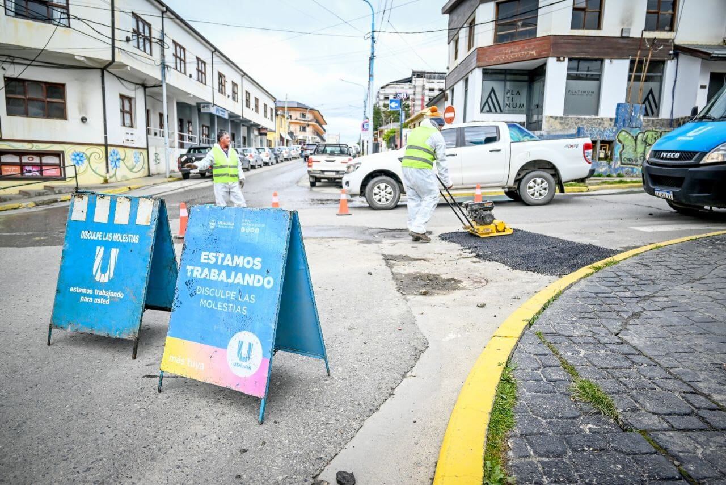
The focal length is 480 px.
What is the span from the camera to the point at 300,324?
3203 mm

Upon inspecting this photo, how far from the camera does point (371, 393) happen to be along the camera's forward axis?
308 centimetres

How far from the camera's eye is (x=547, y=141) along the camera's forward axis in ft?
37.0

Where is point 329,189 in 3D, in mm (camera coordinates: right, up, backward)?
(-1300, 2077, -18984)

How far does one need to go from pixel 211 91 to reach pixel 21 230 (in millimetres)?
27357

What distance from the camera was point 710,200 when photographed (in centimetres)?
751

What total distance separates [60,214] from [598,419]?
13.1 metres

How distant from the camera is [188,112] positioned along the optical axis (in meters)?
35.4

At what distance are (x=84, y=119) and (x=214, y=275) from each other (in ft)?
71.0

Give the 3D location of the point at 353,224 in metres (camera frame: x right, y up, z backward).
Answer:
(-0.20, 0.37, -9.72)

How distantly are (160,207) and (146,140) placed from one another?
23.9m

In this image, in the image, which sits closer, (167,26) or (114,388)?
(114,388)

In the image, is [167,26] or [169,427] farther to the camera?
[167,26]

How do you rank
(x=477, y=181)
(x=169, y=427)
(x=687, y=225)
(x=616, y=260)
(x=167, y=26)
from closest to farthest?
(x=169, y=427) < (x=616, y=260) < (x=687, y=225) < (x=477, y=181) < (x=167, y=26)

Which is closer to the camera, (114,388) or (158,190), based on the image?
(114,388)

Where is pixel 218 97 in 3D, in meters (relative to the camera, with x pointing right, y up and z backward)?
(-10.85, 10.89, -36.44)

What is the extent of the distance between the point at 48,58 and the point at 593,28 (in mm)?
23128

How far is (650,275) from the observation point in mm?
5191

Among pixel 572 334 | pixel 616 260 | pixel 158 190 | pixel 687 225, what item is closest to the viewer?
pixel 572 334

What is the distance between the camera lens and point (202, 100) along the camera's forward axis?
3262cm

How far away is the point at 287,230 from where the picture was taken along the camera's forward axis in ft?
9.55

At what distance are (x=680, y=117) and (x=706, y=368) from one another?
74.7 ft

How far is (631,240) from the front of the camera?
738cm
